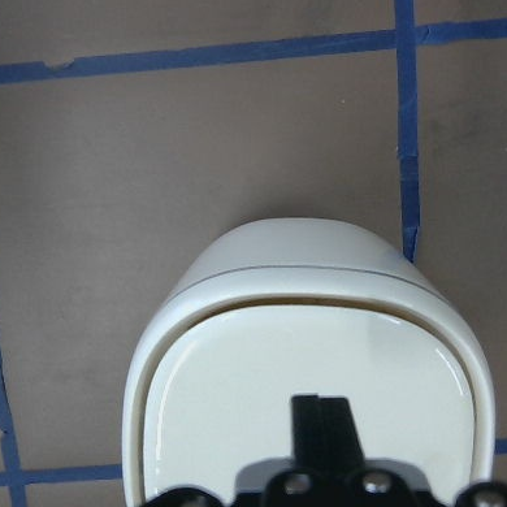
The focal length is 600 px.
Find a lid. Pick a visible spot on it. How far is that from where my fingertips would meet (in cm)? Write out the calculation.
Where the fingertips would meet: at (320, 437), depth ≈ 16.0 cm
Lid: at (224, 384), depth ≈ 20.1 cm
Ahead = object depth − fingertip depth = 20.1 − 16.0 = 4.1 cm
Right of the fingertips ≈ -2.9 cm
Down from the fingertips ≈ -0.2 cm
Distance = √(ahead² + right² + down²) = √(4.1² + (-2.9)² + (-0.2)²) = 5.0 cm
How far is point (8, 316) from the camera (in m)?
0.342
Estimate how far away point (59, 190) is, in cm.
32.7
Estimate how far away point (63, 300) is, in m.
0.339
